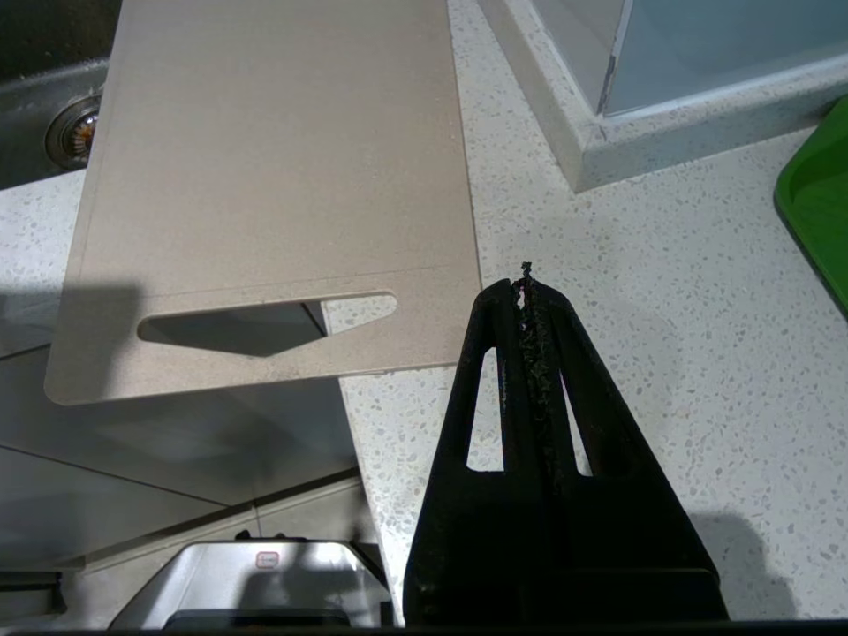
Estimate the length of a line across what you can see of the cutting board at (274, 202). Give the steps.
Physical size ≈ 26.0 cm
Edge pixels: (80, 202), (471, 202)
Apparent size = 471 - 80 = 391 px
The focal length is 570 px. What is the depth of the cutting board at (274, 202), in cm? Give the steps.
Depth = focal length * physical size / apparent size = 570 * 26.0 / 391 = 37.9 cm
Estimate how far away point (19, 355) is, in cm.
38.1
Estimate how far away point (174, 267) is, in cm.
35.7
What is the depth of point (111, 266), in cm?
35.8
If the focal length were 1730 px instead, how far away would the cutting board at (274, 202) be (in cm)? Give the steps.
Depth = focal length * physical size / apparent size = 1730 * 26.0 / 391 = 115.0 cm
